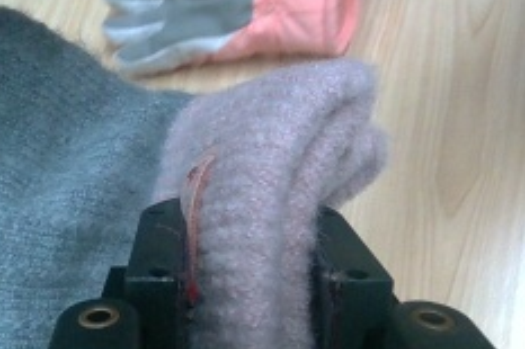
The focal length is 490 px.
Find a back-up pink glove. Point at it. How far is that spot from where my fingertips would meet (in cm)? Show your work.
Where the fingertips would meet: pixel (233, 258), depth ≈ 11.4 cm
Back-up pink glove: pixel (210, 7), depth ≈ 36.0 cm
Forward = object depth − fingertip depth = 36.0 − 11.4 = 24.6 cm
Right of the fingertips ≈ 0.4 cm
Down from the fingertips ≈ -16.8 cm
Total distance = √(forward² + right² + down²) = √(24.6² + 0.4² + (-16.8)²) = 29.8 cm
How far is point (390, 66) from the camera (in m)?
0.33
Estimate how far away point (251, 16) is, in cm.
34.3
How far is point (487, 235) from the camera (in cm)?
26.9
